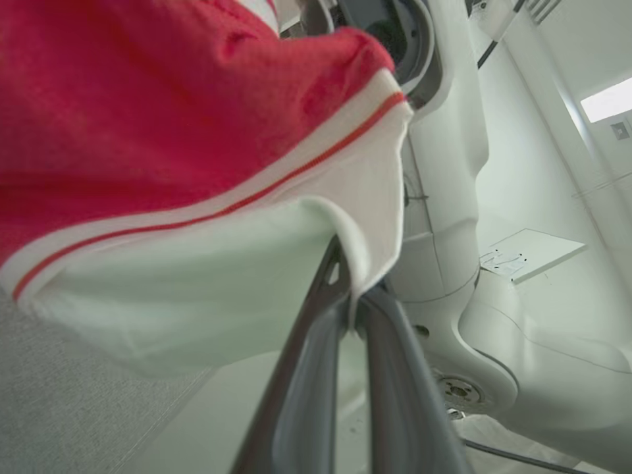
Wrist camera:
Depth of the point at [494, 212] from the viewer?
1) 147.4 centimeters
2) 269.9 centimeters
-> 2
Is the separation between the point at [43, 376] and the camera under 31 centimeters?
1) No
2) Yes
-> 2
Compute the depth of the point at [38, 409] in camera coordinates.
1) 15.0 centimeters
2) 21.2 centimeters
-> 2
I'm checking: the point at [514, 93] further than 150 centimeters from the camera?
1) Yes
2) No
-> 1
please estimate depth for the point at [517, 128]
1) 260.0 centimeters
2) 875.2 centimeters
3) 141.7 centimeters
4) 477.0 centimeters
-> 1
